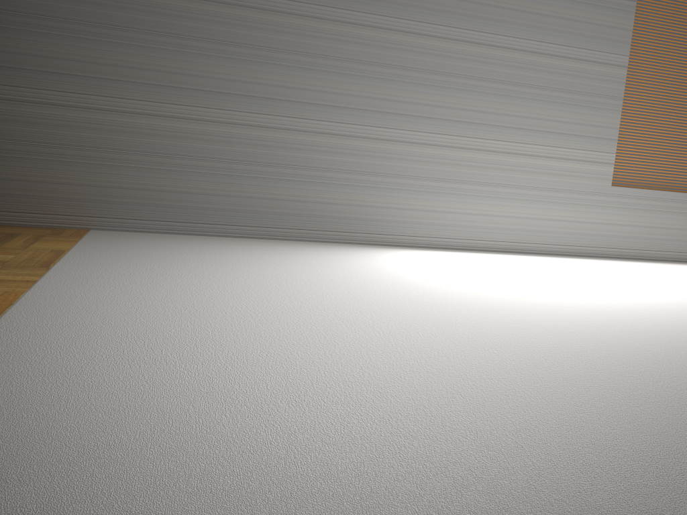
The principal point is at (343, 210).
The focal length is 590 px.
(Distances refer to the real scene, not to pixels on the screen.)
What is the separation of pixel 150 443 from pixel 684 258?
18.8ft

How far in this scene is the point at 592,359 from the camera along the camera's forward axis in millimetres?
2354

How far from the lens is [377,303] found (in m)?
2.94

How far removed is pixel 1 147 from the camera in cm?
408

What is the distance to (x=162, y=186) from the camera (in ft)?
14.4

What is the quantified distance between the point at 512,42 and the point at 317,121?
1813 millimetres

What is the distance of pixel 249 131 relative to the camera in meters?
4.51

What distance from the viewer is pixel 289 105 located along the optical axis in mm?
4563

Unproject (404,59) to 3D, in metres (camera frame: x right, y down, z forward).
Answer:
(0.49, -1.21, 4.76)

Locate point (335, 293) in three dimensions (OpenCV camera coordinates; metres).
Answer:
(-0.04, 0.43, 3.06)

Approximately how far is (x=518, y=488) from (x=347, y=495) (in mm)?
399

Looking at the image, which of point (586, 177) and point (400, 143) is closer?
point (400, 143)

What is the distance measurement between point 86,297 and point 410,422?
160 cm

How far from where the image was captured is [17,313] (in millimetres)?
2243

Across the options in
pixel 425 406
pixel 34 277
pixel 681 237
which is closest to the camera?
pixel 425 406

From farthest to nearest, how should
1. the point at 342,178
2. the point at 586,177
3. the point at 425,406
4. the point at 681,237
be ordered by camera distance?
1. the point at 681,237
2. the point at 586,177
3. the point at 342,178
4. the point at 425,406

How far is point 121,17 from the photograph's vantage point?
4.19 meters

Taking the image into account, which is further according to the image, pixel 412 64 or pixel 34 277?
pixel 412 64

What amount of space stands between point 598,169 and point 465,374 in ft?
12.8

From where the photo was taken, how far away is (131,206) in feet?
14.3

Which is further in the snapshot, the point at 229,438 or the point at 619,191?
the point at 619,191

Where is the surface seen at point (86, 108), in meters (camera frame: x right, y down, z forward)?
(-1.82, -0.72, 4.20)

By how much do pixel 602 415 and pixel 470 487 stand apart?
693 millimetres
